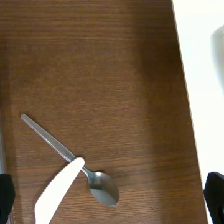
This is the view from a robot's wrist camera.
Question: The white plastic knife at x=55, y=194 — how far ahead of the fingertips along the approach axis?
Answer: about 0.086 metres

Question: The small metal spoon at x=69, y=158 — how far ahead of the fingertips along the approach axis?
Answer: about 0.108 metres

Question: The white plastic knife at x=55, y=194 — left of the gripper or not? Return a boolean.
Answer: true

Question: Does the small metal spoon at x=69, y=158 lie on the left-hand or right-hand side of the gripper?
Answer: left

